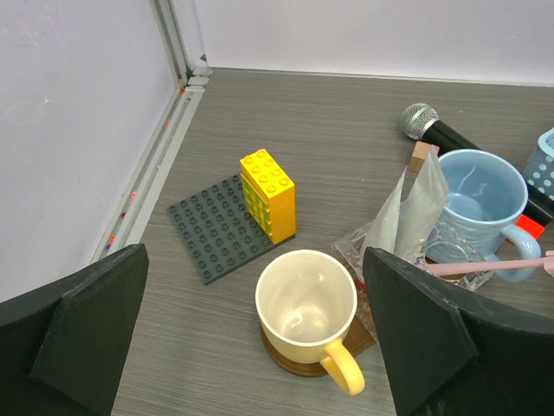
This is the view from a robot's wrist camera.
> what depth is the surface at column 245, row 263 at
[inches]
17.9
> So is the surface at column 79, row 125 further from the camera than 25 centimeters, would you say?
Yes.
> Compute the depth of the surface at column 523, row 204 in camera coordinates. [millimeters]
353
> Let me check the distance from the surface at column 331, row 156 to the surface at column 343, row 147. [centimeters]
2.5
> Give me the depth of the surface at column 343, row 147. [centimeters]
55.9
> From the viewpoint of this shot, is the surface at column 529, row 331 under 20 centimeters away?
Yes.
